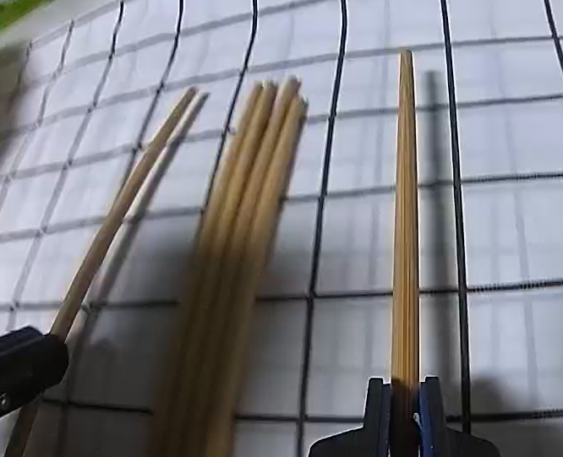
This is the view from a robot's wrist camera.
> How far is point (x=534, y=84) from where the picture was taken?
17.8 cm.
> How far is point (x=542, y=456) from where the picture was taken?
11.2 cm.
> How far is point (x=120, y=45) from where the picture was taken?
28.5 cm.
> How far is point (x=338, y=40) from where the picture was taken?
22.8 cm.
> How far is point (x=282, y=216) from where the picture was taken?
18.3 cm.
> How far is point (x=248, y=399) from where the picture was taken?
15.1 cm.
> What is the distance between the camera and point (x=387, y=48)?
21.6 cm.
